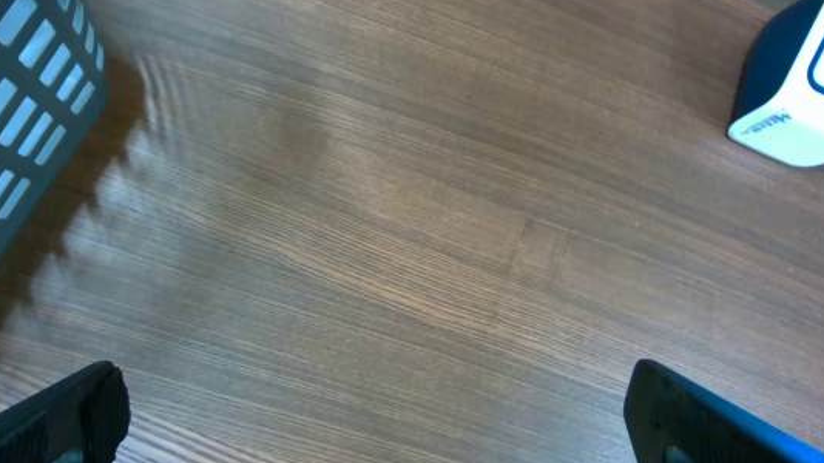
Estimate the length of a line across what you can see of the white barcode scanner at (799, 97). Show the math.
Actual size ≈ 13.1 cm
Endpoints: (799, 2), (799, 165)
Size in pixels = 165 - 2 = 163 px
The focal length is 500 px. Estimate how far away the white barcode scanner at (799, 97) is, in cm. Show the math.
Depth = focal length * actual size / size in pixels = 500 * 13.1 / 163 = 40.2 cm
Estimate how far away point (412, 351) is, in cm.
35.2
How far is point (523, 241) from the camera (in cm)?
38.0
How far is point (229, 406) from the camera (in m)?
0.33
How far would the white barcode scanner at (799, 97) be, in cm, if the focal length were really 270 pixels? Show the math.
Depth = focal length * actual size / size in pixels = 270 * 13.1 / 163 = 21.7 cm
